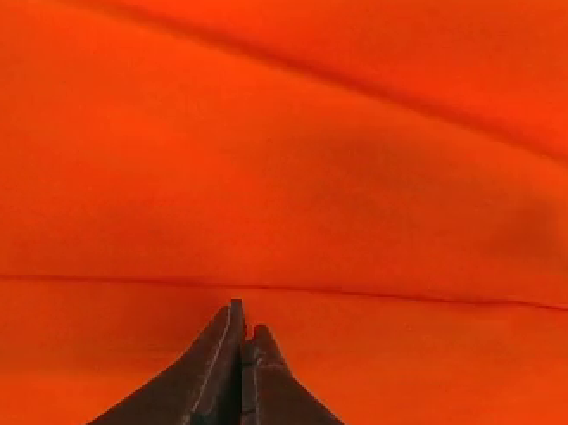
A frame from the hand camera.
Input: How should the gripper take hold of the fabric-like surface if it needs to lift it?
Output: Pinch a fold gently
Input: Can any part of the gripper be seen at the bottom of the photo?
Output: Yes, dark gripper tips show at the bottom edge.
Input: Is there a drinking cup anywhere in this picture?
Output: No, there is no cup in view.
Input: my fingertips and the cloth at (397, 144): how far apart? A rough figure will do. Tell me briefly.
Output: I'd put it at 61 millimetres.
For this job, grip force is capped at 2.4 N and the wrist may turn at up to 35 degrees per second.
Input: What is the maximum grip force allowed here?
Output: The grip force is capped at 2.4 N.
